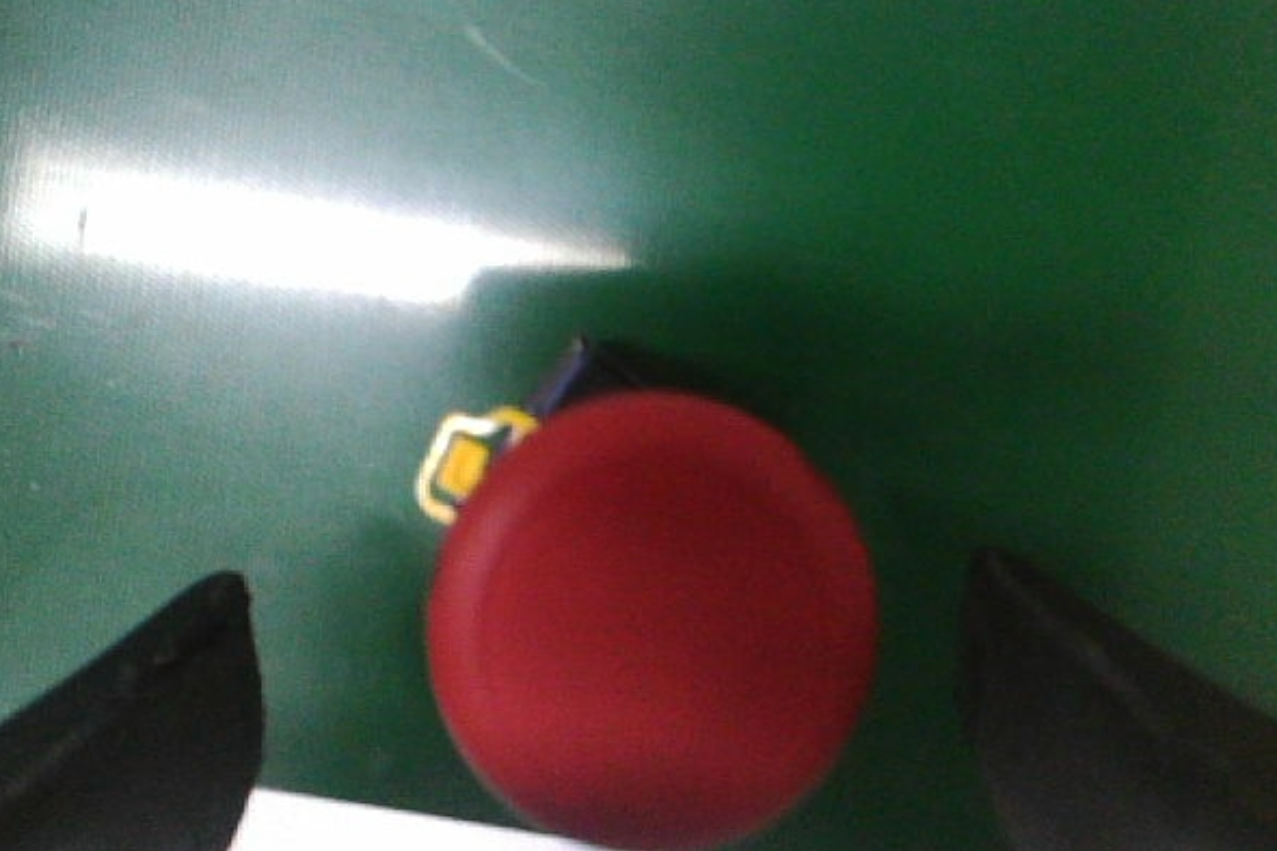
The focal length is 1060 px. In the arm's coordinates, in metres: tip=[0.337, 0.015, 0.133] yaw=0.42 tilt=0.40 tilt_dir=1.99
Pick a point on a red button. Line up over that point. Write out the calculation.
Red button: pixel (653, 601)
Spot straight below the gripper: (627, 646)
Error right in the picture: about 0.003 m
Error up in the picture: about 0.009 m
Picture right, in the arm's axes = (cos(yaw), sin(yaw)) = (cos(0.42), sin(0.42)) = (0.913, 0.408)
Picture up, in the arm's axes = (-sin(yaw), cos(yaw)) = (-0.408, 0.913)
Move = error right * picture right + error up * picture up = 0.003 * (0.913, 0.408) + 0.009 * (-0.408, 0.913) = (-0.001, 0.009) m
Goal = tip + move = (0.337, 0.015) + (-0.001, 0.009) = (0.336, 0.024) m
Length of the move = sqrt((-0.001)^2 + 0.009^2) = 0.009 m
Lined up already (within 0.02 m)? 0.009 < 0.02, so yes
